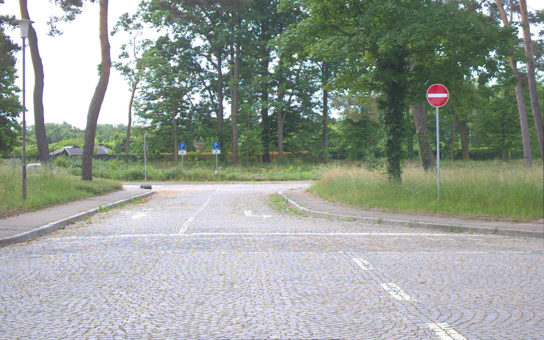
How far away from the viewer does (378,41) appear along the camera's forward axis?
2773 cm

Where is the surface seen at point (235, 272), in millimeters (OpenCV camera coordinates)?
(-464, 1388, 12788)

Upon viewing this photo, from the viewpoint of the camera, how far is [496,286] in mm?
11455

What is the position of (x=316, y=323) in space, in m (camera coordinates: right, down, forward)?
(0.42, 1.40, 8.72)

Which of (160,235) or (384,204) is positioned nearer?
(160,235)

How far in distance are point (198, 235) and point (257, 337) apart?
37.1ft

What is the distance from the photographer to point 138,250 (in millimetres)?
15871

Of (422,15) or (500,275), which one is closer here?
(500,275)

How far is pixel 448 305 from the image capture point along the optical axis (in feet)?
32.5

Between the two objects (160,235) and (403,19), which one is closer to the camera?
(160,235)

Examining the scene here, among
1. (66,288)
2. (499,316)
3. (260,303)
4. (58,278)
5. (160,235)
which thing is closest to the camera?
(499,316)

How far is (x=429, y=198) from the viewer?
25.6 metres

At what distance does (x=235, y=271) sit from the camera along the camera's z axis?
1284cm

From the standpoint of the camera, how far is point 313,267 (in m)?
13.4

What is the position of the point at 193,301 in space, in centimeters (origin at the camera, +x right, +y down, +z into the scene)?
(-80, 139, 1010)

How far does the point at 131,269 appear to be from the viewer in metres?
12.9

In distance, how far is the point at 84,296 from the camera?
10.3 m

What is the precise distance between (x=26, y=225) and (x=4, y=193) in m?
5.40

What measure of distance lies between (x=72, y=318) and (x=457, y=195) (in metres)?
17.1

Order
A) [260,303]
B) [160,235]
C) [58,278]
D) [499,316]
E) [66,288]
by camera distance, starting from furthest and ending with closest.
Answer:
[160,235] → [58,278] → [66,288] → [260,303] → [499,316]

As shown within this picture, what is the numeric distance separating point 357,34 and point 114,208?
9.67 meters

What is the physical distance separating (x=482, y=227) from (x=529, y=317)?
1219 cm

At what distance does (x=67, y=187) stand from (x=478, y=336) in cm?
2824
